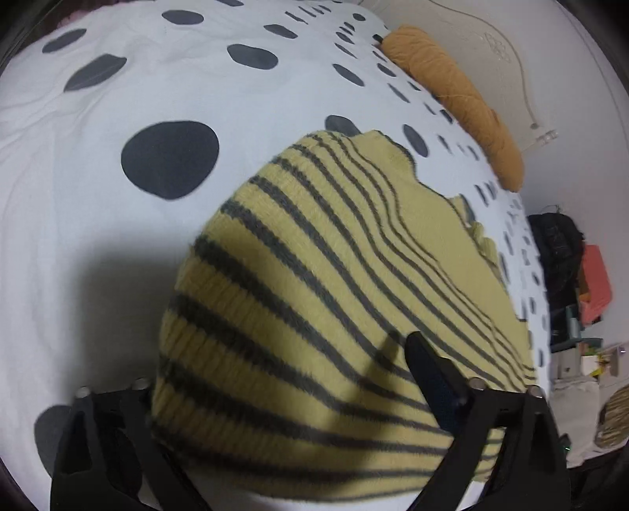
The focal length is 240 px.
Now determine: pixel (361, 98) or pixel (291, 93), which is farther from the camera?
pixel (361, 98)
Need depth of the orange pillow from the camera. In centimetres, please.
60.8 cm
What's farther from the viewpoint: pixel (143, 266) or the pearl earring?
pearl earring not visible
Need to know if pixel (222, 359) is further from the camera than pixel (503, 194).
no
